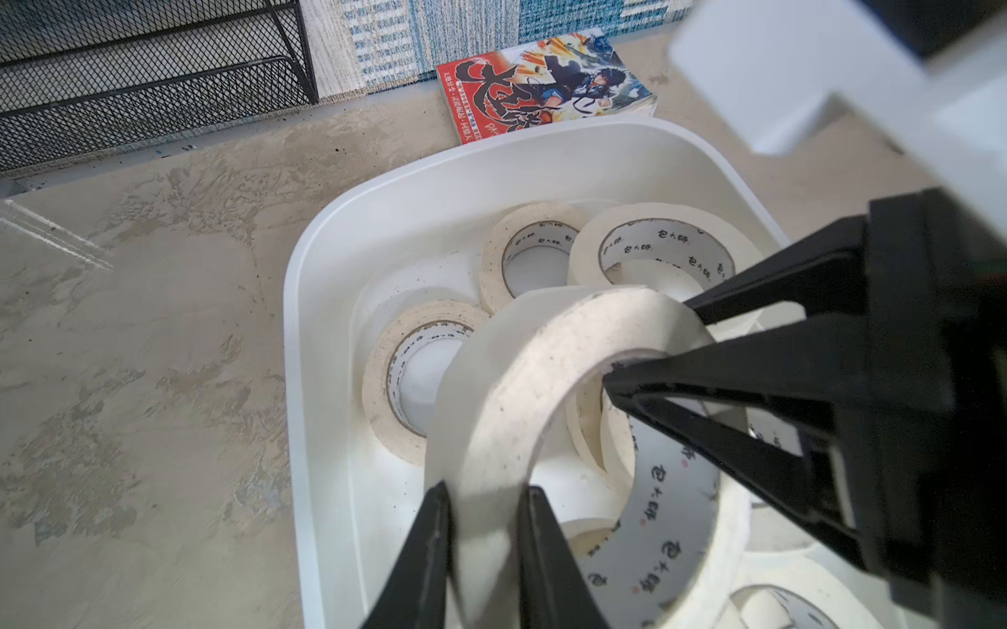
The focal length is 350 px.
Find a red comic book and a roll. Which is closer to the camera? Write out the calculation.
Red comic book: pixel (554, 79), depth ≈ 38.0 cm
Roll: pixel (547, 224), depth ≈ 30.0 cm
Depths: 30.0 < 38.0
Closer to the camera: roll
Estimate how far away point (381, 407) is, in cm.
24.4
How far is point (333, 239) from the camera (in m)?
0.252
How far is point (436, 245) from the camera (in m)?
0.324
